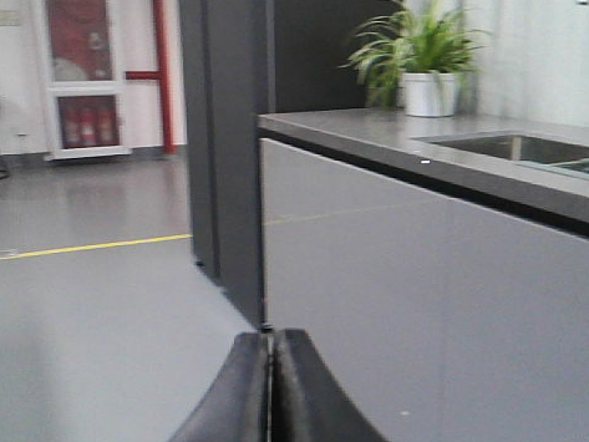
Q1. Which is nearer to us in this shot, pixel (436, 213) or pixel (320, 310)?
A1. pixel (436, 213)

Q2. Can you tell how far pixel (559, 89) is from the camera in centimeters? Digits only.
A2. 173

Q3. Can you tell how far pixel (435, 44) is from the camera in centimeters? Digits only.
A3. 187

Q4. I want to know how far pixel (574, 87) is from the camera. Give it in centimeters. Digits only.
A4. 168

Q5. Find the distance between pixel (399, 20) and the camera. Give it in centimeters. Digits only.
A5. 207

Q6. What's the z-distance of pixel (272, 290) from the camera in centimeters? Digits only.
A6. 214

